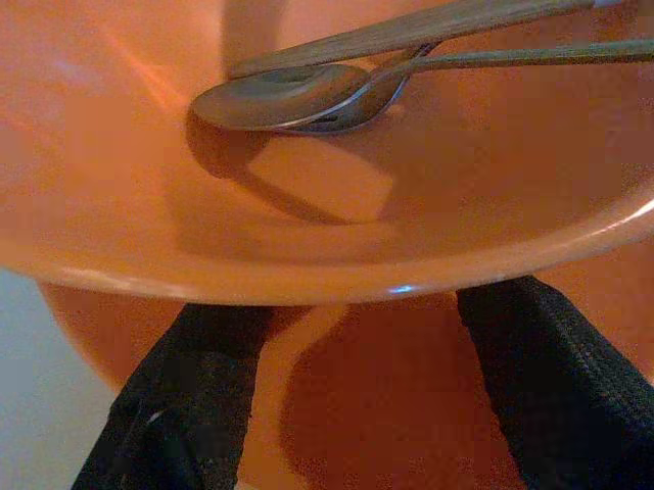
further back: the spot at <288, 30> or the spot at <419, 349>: The spot at <288, 30>
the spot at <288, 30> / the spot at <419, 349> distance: 0.107m
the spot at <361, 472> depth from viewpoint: 0.081m
